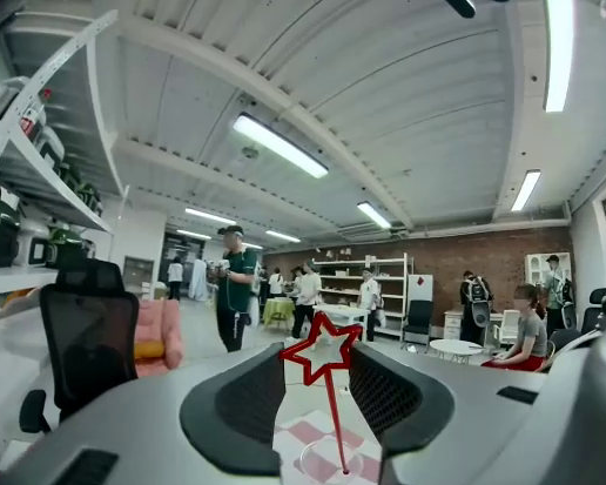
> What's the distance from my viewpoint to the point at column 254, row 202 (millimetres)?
The camera is 4218 millimetres from the point at column 254, row 202.
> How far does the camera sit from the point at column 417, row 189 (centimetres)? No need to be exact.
Its depth is about 276 centimetres.
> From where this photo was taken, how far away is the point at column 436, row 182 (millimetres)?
2427 millimetres or so.
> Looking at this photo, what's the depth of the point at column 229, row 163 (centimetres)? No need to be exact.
Estimated at 281 centimetres.
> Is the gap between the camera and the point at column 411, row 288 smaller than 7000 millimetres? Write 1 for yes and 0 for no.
1
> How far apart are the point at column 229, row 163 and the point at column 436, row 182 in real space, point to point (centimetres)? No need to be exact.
About 347 centimetres apart.
